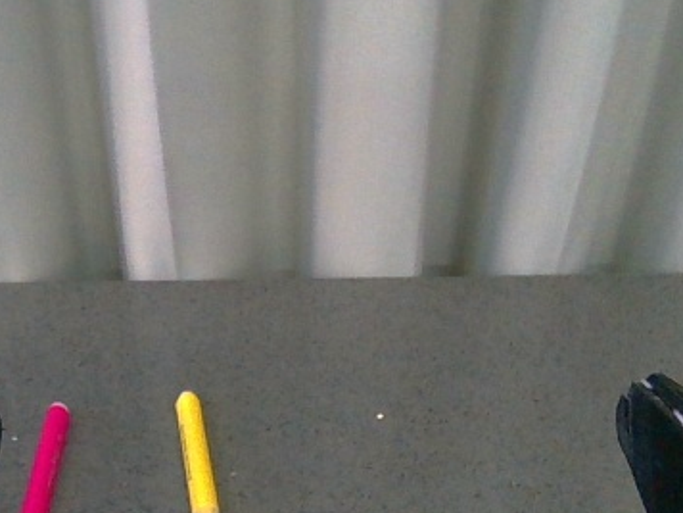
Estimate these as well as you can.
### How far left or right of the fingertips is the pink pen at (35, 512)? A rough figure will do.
122 mm to the left

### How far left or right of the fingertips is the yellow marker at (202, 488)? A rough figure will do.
28 mm to the left

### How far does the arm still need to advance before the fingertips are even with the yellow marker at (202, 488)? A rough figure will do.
232 mm

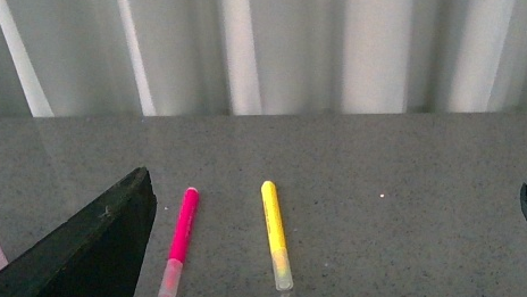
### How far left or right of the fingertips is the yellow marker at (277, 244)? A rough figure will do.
26 mm to the left

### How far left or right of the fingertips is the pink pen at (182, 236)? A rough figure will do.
121 mm to the left

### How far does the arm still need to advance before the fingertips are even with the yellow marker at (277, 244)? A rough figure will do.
227 mm

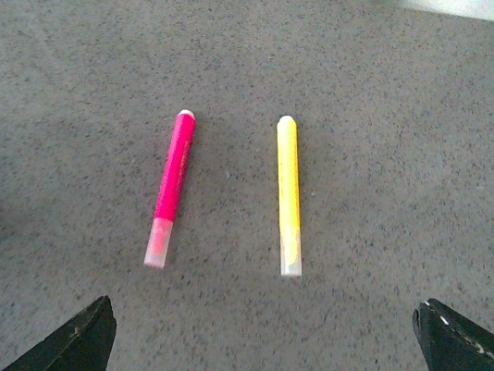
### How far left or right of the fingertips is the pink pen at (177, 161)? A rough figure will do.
50 mm to the left

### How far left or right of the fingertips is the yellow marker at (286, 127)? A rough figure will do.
40 mm to the right

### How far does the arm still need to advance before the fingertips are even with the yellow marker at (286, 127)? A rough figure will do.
231 mm

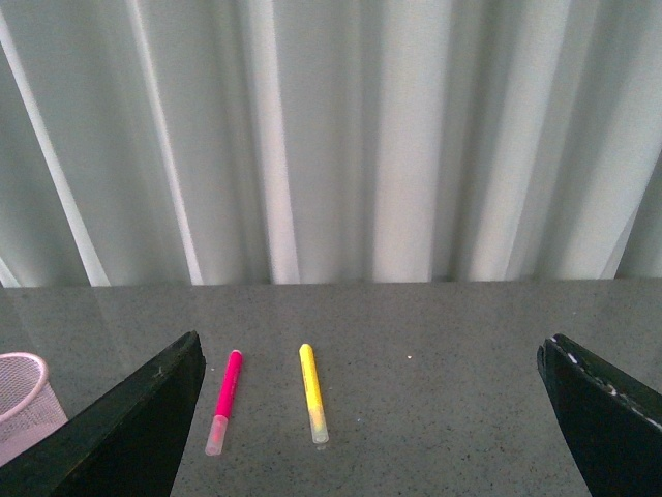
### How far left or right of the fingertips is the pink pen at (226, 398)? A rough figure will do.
123 mm to the left

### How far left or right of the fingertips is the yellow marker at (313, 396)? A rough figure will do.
28 mm to the left

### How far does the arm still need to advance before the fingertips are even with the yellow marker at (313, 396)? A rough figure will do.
232 mm

